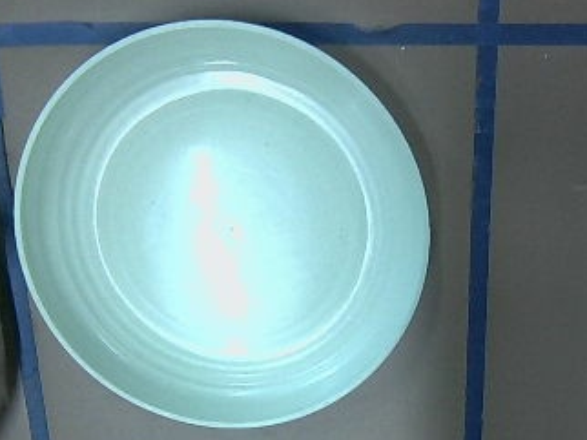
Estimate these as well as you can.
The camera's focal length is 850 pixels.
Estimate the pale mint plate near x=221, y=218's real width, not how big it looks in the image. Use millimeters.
I'd say 196 mm.
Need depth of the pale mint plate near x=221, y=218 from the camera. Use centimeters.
Its depth is about 42.5 cm.
